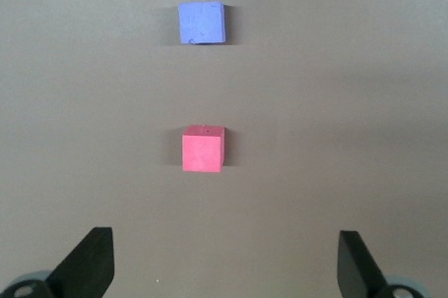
Sideways bump of the pinkish-red cube @ (202, 149) with the gripper: trailing edge is left or right, camera view? -> right
If the gripper must avoid moving toward the pinkish-red cube @ (202, 149), should it shift right or left in the camera image? -> right
From the camera's view, if a tape measure were pulled out from the gripper to reach the purple-blue cube @ (201, 23), which way would it extend, left or right? -> left
